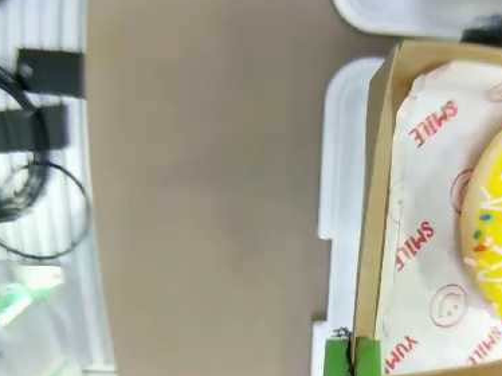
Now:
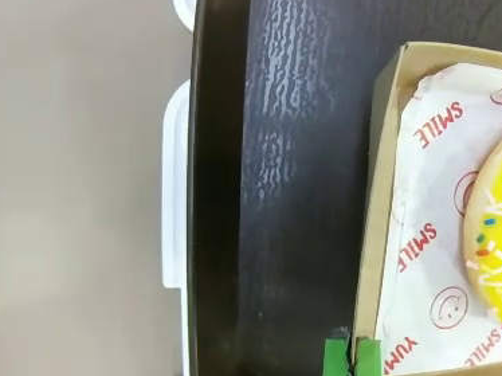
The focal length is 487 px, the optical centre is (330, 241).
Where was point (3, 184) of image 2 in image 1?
[151, 152]
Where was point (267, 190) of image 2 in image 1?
out of view
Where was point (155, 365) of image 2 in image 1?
[296, 306]
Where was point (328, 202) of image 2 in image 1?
out of view
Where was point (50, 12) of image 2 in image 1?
out of view
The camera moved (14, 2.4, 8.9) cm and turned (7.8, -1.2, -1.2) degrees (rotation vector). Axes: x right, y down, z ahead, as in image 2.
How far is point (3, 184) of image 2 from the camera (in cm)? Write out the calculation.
Same point in image 1: (151, 152)
Lens distortion: too large to triangulate
Depth by eye ≈ 38.8 cm
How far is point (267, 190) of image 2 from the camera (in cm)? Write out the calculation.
Same point in image 1: out of view, so can't triangulate
Depth by eye ≈ 20.4 cm
